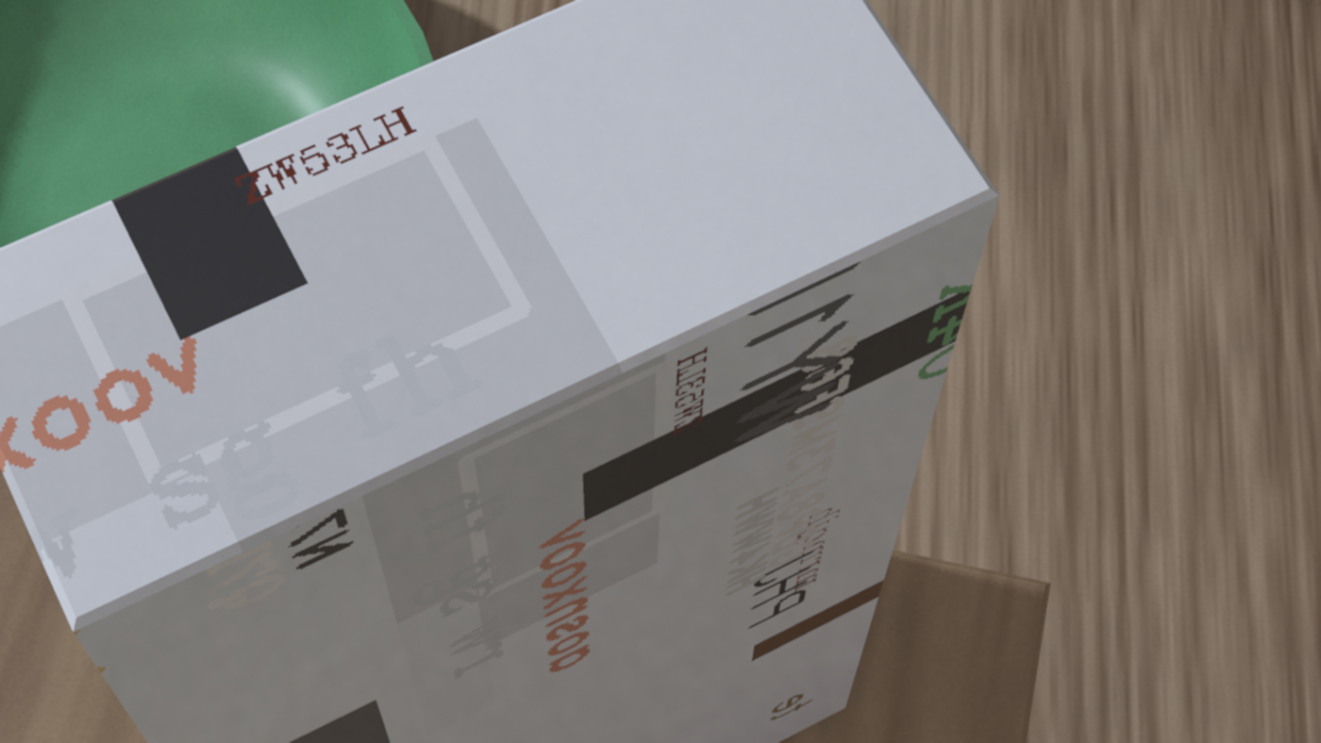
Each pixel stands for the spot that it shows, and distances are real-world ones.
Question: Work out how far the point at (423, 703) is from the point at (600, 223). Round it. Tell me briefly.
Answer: Approximately 0.07 m.

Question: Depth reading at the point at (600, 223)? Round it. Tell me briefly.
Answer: About 0.22 m from the camera.

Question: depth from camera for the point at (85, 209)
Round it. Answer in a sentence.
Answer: The point at (85, 209) sits about 0.51 m away.

